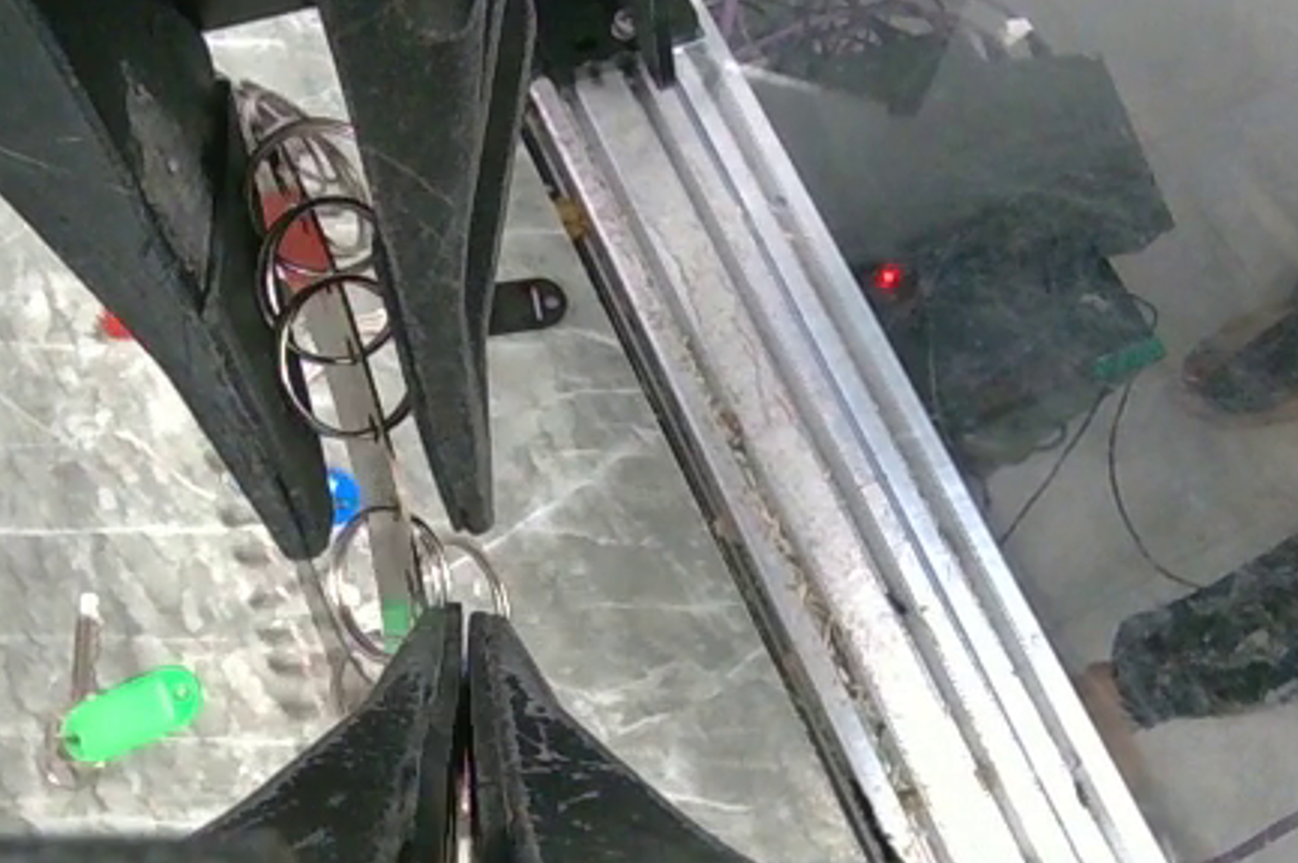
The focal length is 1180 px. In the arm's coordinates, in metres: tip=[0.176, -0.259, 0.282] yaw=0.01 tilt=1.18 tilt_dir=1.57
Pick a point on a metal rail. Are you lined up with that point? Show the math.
Metal rail: at (780, 367)
Going straight down, the gripper lands at: (486, 641)
Gap right in the image ≈ 0.121 m
Gap up in the image ≈ 0.164 m
Image right, in the arm's axes = (cos(yaw), sin(yaw)) = (cos(0.01), sin(0.01)) = (1.000, 0.010)
Image up, in the arm's axes = (-sin(yaw), cos(yaw)) = (-0.010, 1.000)
Move = gap right × image right + gap up × image up = 0.121 × (1.000, 0.010) + 0.164 × (-0.010, 1.000) = (0.119, 0.165) m
Goal = tip + move = (0.176, -0.259) + (0.119, 0.165) = (0.295, -0.094) m
Length of the move = √(0.119² + 0.165²) = 0.203 m
Lined up (within 0.02 m)? 0.203 ≥ 0.02, so no
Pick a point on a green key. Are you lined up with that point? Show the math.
Green key: at (127, 717)
Going straight down, the gripper lands at: (486, 641)
Gap right in the image ≈ -0.122 m
Gap up in the image ≈ 0.023 m (as if seen from straight overhead; perspective puts the point's pixel below the landing spot)
Image right, in the arm's axes = (cos(yaw), sin(yaw)) = (cos(0.01), sin(0.01)) = (1.000, 0.010)
Image up, in the arm's axes = (-sin(yaw), cos(yaw)) = (-0.010, 1.000)
Move = gap right × image right + gap up × image up = -0.122 × (1.000, 0.010) + 0.023 × (-0.010, 1.000) = (-0.122, 0.022) m
Goal = tip + move = (0.176, -0.259) + (-0.122, 0.022) = (0.054, -0.237) m
Length of the move = √((-0.122)² + 0.022²) = 0.124 m
Lined up (within 0.02 m)? 0.124 ≥ 0.02, so no
